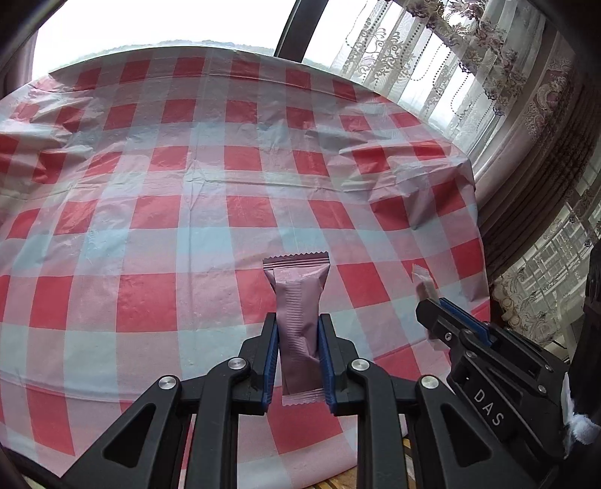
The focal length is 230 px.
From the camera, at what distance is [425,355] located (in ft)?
0.728

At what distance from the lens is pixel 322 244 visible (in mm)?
272

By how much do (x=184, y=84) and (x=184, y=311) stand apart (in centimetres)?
39.6

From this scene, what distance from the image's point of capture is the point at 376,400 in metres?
0.057

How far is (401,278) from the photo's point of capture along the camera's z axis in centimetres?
28.4

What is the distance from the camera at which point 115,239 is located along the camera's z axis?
18.4cm

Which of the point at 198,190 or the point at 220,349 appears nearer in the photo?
the point at 220,349

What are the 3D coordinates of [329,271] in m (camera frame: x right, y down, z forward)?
(0.037, 0.013, 0.252)

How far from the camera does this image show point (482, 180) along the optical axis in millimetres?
773

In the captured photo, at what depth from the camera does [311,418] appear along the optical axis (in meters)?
0.152

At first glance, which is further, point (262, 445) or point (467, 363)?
point (262, 445)

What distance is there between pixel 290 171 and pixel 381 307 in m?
0.235

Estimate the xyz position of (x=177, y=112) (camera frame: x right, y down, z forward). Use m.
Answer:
(-0.202, -0.250, 0.296)

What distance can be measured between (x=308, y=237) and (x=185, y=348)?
18.0 centimetres

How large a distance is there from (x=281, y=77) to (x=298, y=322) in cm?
47.5

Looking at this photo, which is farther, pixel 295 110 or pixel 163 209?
pixel 295 110

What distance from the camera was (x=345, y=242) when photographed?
287mm
